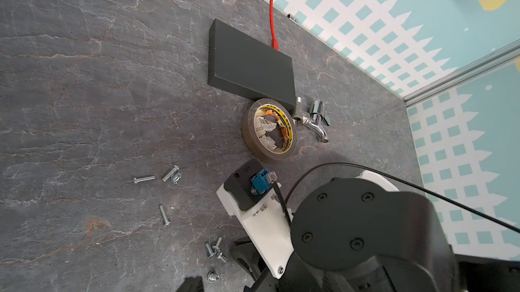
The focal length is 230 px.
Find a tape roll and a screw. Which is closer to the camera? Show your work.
Tape roll: at (269, 130), depth ≈ 38.5 cm
Screw: at (357, 243), depth ≈ 11.3 cm
Compare the depths: 11.3 < 38.5
Answer: screw
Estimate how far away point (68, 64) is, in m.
0.250
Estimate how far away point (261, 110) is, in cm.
37.4
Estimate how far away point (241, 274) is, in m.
0.295
